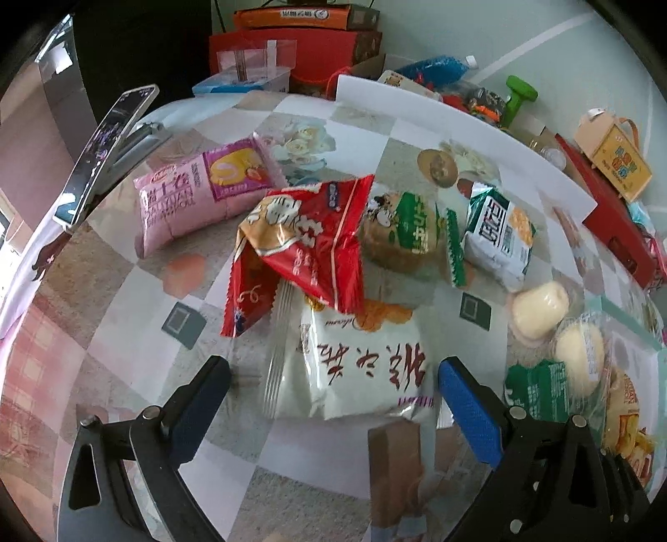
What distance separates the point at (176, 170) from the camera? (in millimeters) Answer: About 124 millimeters.
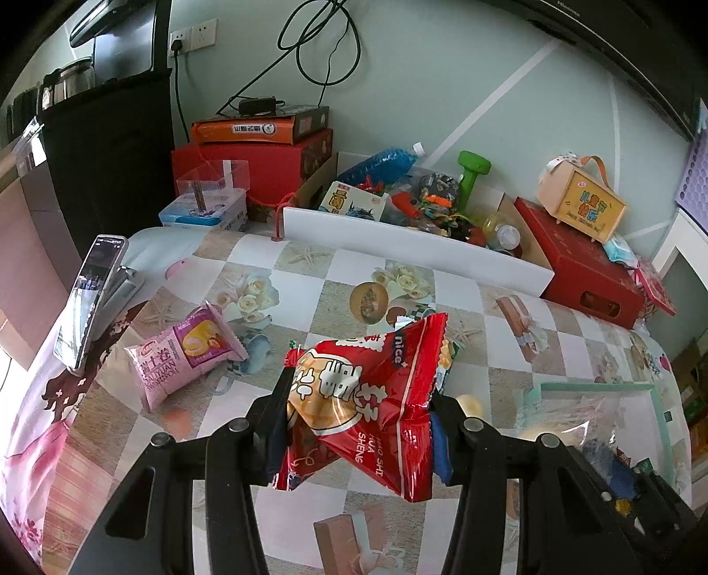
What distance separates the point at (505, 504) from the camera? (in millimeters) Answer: About 43 millimeters.
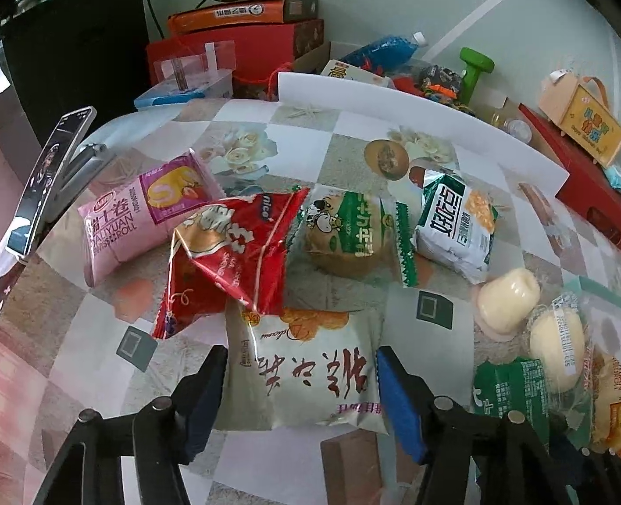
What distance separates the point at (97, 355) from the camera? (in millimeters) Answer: About 112 millimeters.
